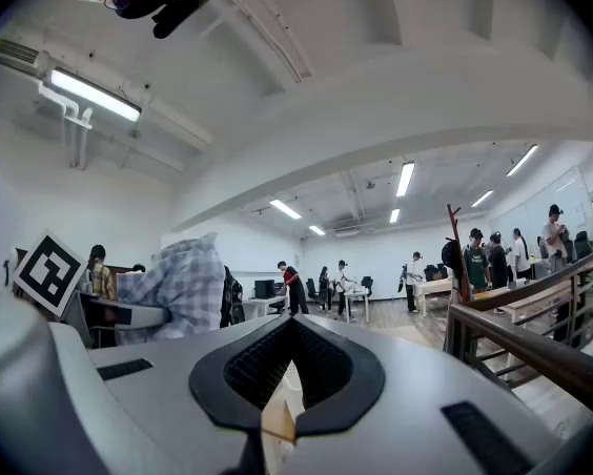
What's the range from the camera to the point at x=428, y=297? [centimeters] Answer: 444.9 cm
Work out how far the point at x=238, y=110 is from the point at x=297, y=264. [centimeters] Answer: 560.3 cm
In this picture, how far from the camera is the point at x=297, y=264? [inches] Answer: 255.6 in
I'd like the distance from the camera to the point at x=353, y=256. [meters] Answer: 6.179 m
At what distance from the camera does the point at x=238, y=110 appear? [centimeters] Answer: 171.8 cm
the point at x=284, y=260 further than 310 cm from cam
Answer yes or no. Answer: Yes
